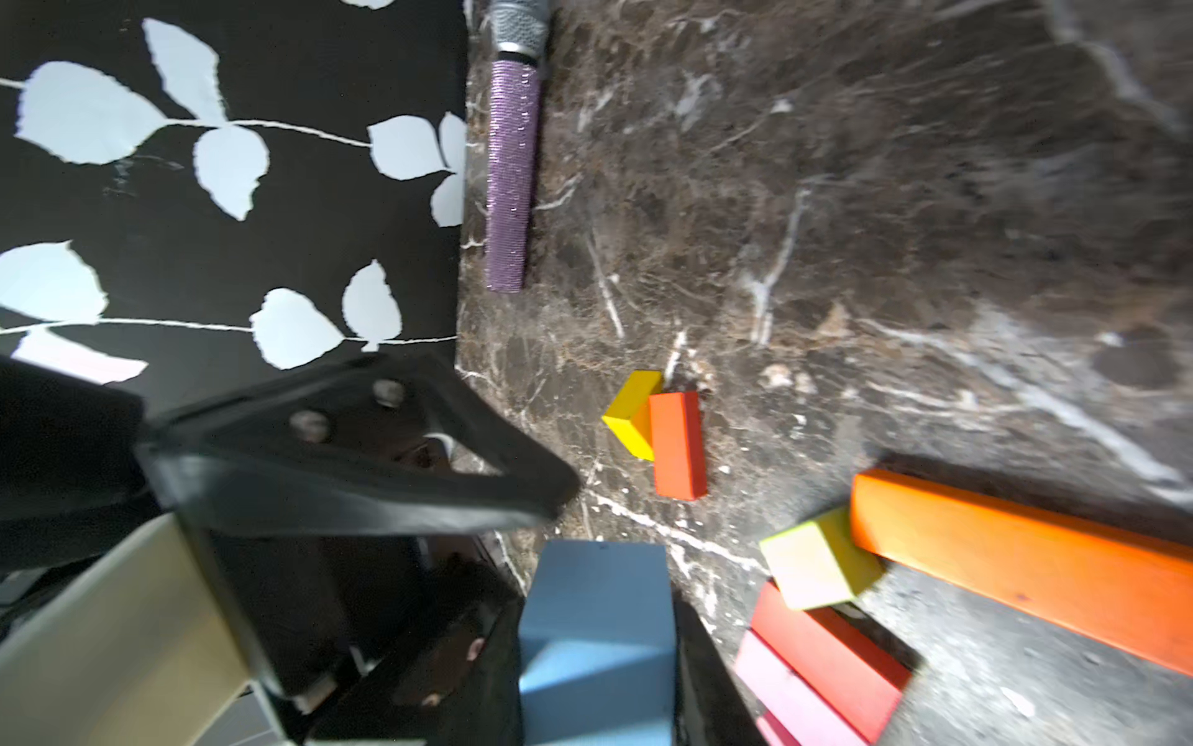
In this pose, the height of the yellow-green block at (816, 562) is 1.2 inches.
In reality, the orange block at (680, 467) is 1.2 inches wide.
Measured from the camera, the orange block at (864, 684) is 6.8 inches away.
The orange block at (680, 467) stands 0.6 inches high.
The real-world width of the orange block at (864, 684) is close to 1.3 inches.
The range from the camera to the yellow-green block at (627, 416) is 10.5 inches.
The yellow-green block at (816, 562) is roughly 1.4 inches across.
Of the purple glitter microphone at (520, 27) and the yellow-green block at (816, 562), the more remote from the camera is the purple glitter microphone.
